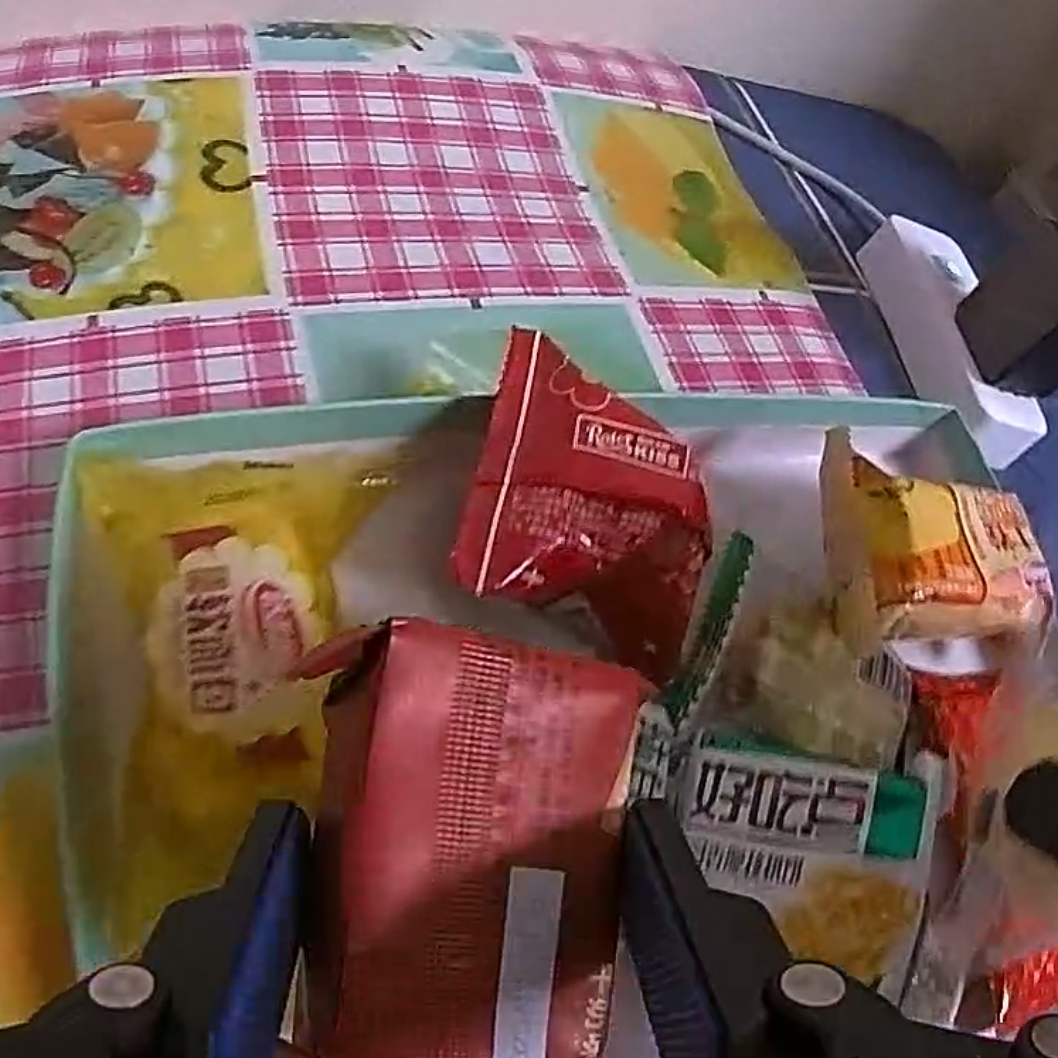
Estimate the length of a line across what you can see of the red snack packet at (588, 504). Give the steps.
True size ≈ 5.8 cm
Opposite edges: (475, 473), (708, 537)
Size in the image = √((708 - 475)² + (537 - 473)²) = 242 px
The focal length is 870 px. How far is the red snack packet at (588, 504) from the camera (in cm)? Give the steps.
Depth = focal length · true size / size in the image = 870 · 5.8 / 242 = 20.9 cm
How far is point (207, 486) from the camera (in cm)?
18.4
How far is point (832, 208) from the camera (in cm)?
37.0
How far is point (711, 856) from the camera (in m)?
0.181
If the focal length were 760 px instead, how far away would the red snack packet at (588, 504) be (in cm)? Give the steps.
Depth = focal length · true size / size in the image = 760 · 5.8 / 242 = 18.2 cm
